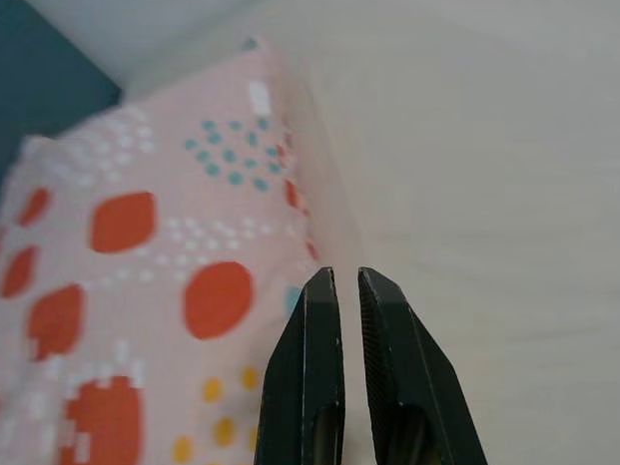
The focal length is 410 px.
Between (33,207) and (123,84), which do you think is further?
(123,84)

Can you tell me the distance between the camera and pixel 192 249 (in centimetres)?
33.4

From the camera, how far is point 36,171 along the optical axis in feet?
1.427

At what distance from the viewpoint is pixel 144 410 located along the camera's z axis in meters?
0.275

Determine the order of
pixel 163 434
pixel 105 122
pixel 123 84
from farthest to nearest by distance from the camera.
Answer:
pixel 123 84 → pixel 105 122 → pixel 163 434

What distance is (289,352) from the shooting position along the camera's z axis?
7.9 cm

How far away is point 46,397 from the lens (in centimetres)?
29.3

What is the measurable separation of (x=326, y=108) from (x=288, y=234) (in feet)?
0.707

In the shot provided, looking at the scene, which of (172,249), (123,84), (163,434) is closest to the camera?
(163,434)

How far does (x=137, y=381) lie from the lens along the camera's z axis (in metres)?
0.284

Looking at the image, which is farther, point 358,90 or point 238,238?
point 358,90

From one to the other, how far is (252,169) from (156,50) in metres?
0.570

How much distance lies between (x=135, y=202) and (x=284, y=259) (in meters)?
0.143

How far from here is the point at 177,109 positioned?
1.409 ft

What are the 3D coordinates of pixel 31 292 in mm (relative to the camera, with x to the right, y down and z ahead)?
(-234, 51, 341)

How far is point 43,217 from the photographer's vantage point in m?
0.387

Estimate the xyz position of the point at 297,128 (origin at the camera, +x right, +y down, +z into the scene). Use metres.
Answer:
(-0.017, -0.135, 0.521)

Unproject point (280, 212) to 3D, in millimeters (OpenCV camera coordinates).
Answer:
(-28, -19, 380)

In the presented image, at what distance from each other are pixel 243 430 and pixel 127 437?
0.075 metres

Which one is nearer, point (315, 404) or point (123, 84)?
point (315, 404)

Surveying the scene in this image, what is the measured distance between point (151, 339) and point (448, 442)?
276 mm

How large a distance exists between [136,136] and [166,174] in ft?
0.233

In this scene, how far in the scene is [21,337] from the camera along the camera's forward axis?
1.065ft
